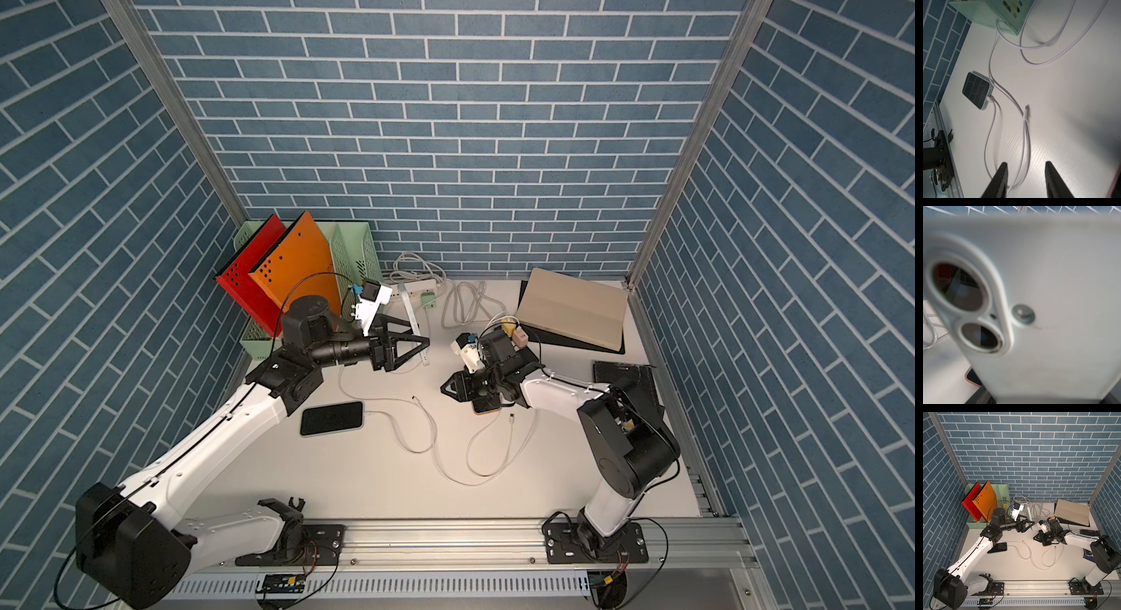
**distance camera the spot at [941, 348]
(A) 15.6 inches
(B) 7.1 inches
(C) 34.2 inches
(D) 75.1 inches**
A

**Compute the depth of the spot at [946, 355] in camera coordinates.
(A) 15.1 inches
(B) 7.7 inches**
A

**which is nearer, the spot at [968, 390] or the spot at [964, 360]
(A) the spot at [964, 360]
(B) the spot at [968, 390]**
B

